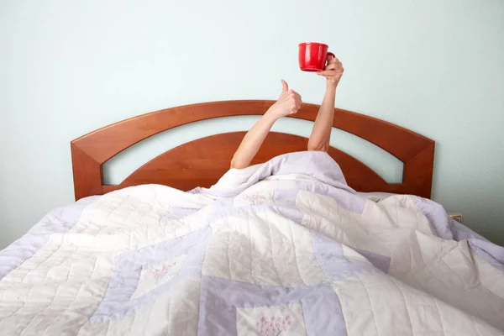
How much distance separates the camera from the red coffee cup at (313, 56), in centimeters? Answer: I'd estimate 190.6cm.
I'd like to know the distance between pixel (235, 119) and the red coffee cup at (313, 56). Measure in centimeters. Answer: Roughly 59.3cm in a straight line.
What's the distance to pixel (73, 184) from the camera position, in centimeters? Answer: Looks like 242.0cm.
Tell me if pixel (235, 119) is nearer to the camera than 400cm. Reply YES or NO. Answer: YES
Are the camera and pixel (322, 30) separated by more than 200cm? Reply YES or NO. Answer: YES
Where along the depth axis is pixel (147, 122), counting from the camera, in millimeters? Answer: Its depth is about 2318mm.
